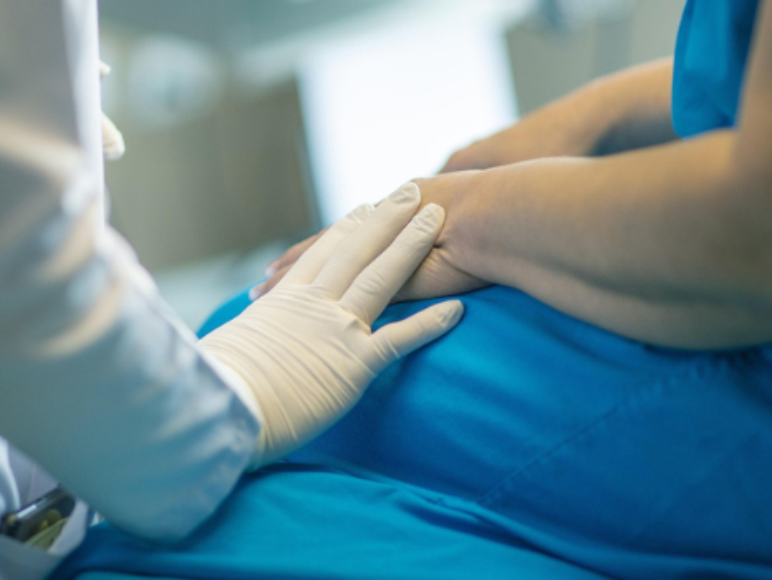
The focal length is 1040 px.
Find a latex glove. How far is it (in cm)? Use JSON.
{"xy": [333, 322], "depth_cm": 61.6}
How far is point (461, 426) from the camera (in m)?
0.594
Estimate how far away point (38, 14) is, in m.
0.424
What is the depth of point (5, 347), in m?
0.444
